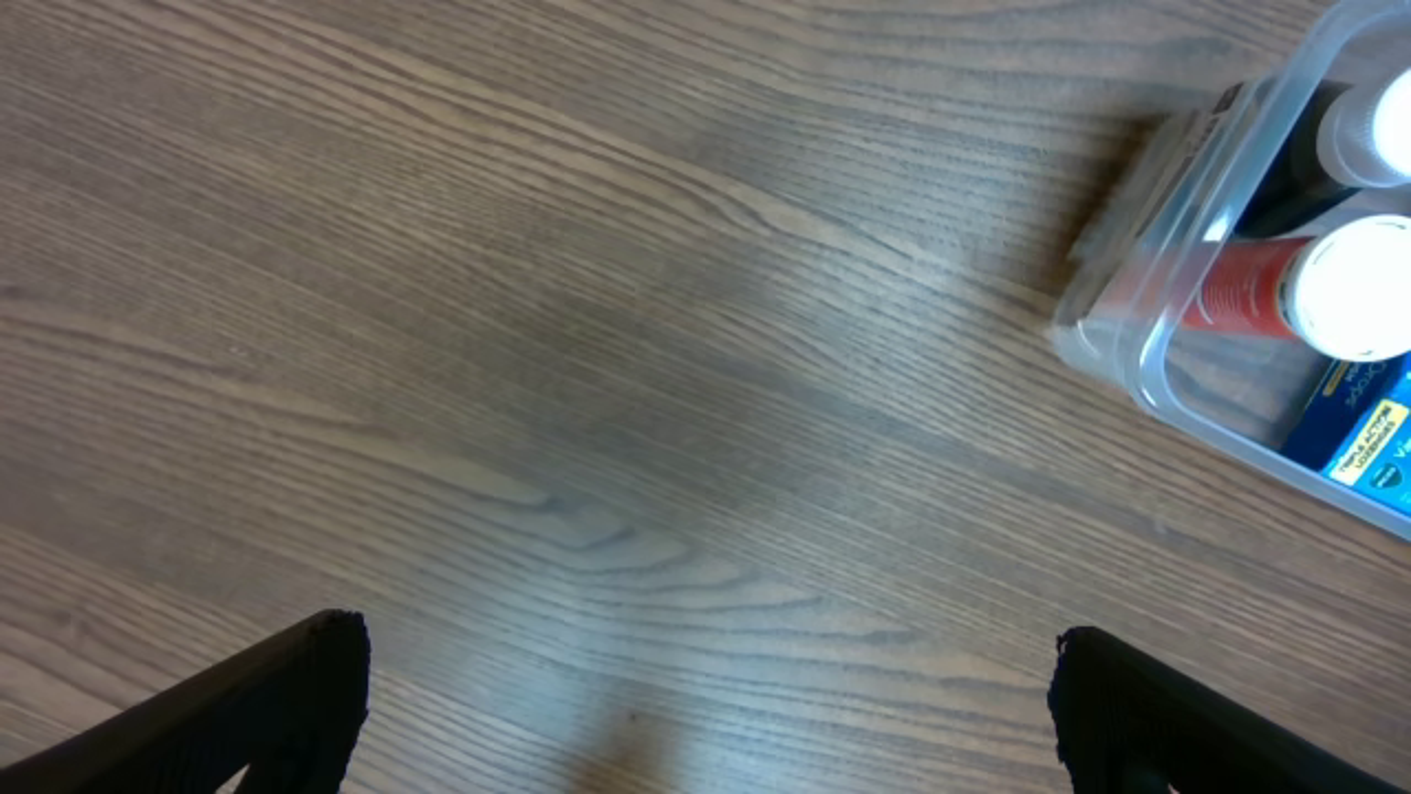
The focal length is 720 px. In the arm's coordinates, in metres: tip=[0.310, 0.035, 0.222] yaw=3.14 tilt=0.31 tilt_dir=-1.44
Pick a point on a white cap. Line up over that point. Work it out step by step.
White cap: pixel (1345, 287)
Going straight down, the gripper lands at: (728, 400)
Gap right in the picture ≈ 0.152 m
Gap up in the picture ≈ 0.050 m
Picture right, in the arm's axes = (cos(yaw), sin(yaw)) = (cos(3.14), sin(3.14)) = (-1.000, 0.002)
Picture up, in the arm's axes = (-sin(yaw), cos(yaw)) = (-0.002, -1.000)
Move = gap right × picture right + gap up × picture up = 0.152 × (-1.000, 0.002) + 0.050 × (-0.002, -1.000) = (-0.152, -0.050) m
New position = tip + move = (0.310, 0.035) + (-0.152, -0.050) = (0.158, -0.015) m
Length of the move = √((-0.152)² + (-0.050)²) = 0.160 m
Lined up before the move (within 0.02 m)? 0.160 ≥ 0.02, so no
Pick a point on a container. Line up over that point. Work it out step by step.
Container: pixel (1147, 243)
Going straight down, the gripper lands at: (728, 400)
Gap right in the picture ≈ 0.155 m
Gap up in the picture ≈ 0.067 m
Picture right, in the arm's axes = (cos(yaw), sin(yaw)) = (cos(3.14), sin(3.14)) = (-1.000, 0.002)
Picture up, in the arm's axes = (-sin(yaw), cos(yaw)) = (-0.002, -1.000)
Move = gap right × picture right + gap up × picture up = 0.155 × (-1.000, 0.002) + 0.067 × (-0.002, -1.000) = (-0.155, -0.067) m
New position = tip + move = (0.310, 0.035) + (-0.155, -0.067) = (0.155, -0.032) m
Length of the move = √((-0.155)² + (-0.067)²) = 0.169 m
Lined up before the move (within 0.02 m)? 0.169 ≥ 0.02, so no
